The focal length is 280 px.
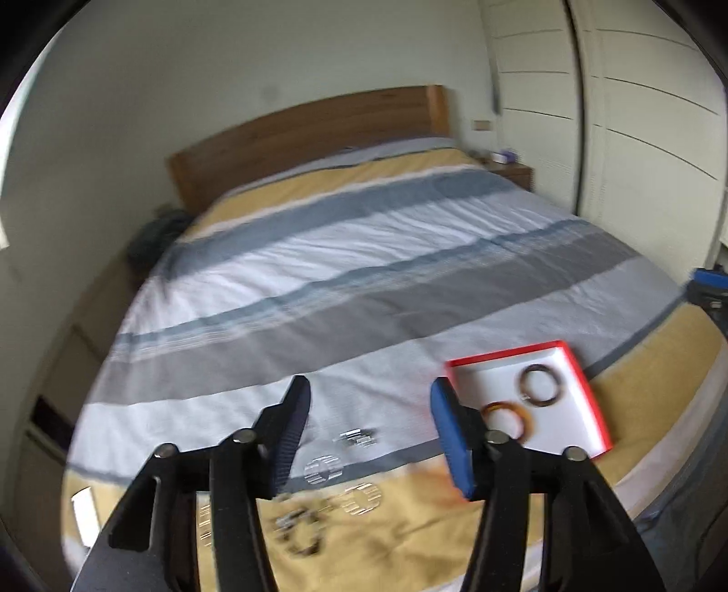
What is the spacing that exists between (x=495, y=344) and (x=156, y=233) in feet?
6.13

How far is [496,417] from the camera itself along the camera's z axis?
34.6 cm

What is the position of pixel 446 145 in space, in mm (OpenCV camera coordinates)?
(435, -929, 1354)

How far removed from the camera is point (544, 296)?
0.49 m

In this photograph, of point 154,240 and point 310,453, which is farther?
point 154,240

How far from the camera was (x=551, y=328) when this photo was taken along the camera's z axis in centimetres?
43.1

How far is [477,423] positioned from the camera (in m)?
0.09

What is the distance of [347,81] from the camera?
1288mm

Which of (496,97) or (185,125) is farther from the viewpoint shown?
(496,97)

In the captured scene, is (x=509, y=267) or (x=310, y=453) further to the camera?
(x=509, y=267)

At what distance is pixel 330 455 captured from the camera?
1.145 feet

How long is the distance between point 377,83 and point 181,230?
5.030 ft

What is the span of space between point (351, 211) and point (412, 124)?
1033mm

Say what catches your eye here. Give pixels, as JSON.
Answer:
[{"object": "amber bangle", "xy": [509, 406]}, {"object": "dark beaded bracelet", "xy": [303, 533]}, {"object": "dark bangle", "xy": [523, 382]}]

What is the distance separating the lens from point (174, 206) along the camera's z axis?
1476 mm

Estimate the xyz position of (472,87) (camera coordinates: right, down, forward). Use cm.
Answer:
(73.0, -157.7, 141.9)

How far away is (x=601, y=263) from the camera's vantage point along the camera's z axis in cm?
53.0

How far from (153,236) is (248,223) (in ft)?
2.79
